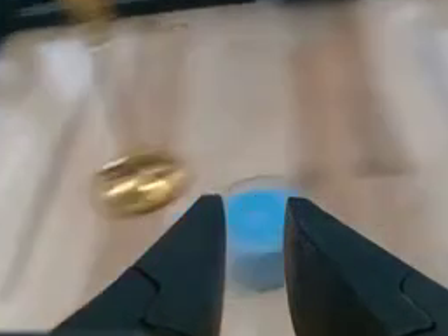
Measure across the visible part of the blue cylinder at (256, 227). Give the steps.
Real span ≈ 5.9 cm
Edges: (247, 290), (262, 187)
Span in the image = √((262 − 247)² + (290 − 187)²) = 104 px
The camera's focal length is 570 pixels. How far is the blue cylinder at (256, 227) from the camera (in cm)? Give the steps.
Depth = focal length × real span ÷ span in the image = 570 × 5.9 ÷ 104 = 32.3 cm
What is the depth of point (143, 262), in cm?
7.7
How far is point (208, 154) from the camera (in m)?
0.424
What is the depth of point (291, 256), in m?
0.094
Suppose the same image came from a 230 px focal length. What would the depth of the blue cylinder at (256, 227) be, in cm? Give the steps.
Depth = focal length × real span ÷ span in the image = 230 × 5.9 ÷ 104 = 13.0 cm
